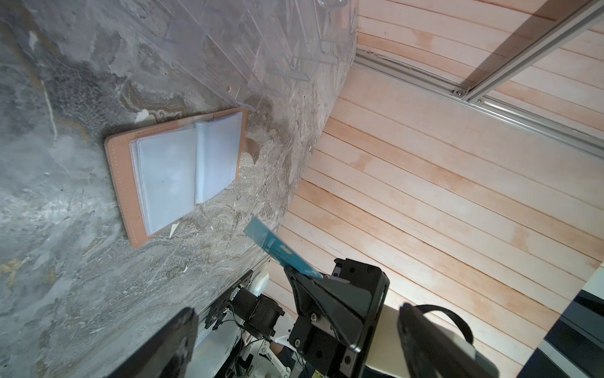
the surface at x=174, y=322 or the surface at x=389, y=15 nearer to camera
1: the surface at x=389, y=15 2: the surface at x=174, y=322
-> 2
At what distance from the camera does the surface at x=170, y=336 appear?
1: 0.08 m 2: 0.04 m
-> 1
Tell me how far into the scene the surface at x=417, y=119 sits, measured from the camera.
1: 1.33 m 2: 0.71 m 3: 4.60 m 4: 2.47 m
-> 2
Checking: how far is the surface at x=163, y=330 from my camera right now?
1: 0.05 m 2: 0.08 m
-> 2
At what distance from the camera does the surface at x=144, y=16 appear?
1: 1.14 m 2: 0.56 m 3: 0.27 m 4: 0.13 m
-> 4
